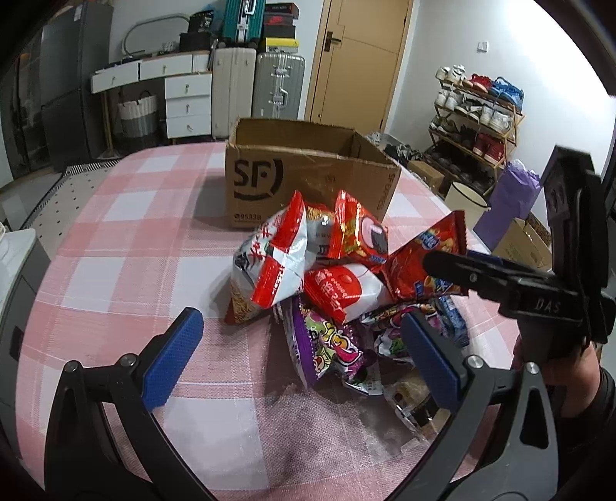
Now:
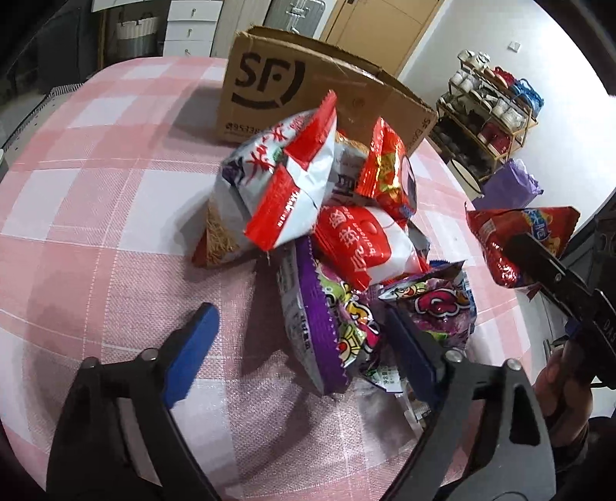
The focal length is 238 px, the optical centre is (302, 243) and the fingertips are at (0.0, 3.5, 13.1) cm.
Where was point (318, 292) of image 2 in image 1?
[304, 330]
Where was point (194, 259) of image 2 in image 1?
[226, 319]
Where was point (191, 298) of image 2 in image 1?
[226, 346]
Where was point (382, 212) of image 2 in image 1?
[357, 264]
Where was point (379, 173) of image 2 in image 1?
[344, 238]
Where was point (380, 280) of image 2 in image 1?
[359, 314]
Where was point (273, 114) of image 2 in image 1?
[267, 202]
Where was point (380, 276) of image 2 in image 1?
[358, 311]
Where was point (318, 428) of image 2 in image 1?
[325, 431]
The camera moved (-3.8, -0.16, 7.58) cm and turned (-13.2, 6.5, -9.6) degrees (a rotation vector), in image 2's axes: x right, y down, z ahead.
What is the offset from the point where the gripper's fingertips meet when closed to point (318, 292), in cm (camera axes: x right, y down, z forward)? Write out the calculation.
In image 1: (304, 330)
Lens distortion: small
Without the rotation = (304, 330) rotated by (13.2, -6.5, 9.6) degrees = (268, 269)
Parallax in x = 268 - 318 = -50 px
Pixels from centre = 268 - 302 = -34 px
Depth = (focal length * move right - pixels from centre * move ahead) / parallax = (238 * (-3.8) - (-34) * 7.58) / (-50) = (-904.4 - (-257.72)) / (-50) = -646.68 / (-50) = 12.9 cm
Right of the camera = (x - centre x) * depth / focal length = (318 - 302) * 12.9 / 238 = 0.9 cm
Down from the camera = (y - centre y) * depth / focal length = (292 - 243) * 12.9 / 238 = 2.7 cm
Offset = (right, down, depth) - fingertips = (0.9, 2.7, 12.9) - (0.0, 3.5, 13.1) = (0.9, -0.8, -0.2) cm
Between the fingers? yes
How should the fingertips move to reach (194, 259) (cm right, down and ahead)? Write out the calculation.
In image 1: (226, 319)
Lens distortion: too large to triangulate
Depth ~ 17.7 cm
Right of the camera ~ -8.7 cm
Down from the camera ~ 1.3 cm
Offset = (right, down, depth) - fingertips = (-8.7, 1.3, 17.7) - (0.0, 3.5, 13.1) = (-8.7, -2.2, 4.6) cm
Between the fingers? no
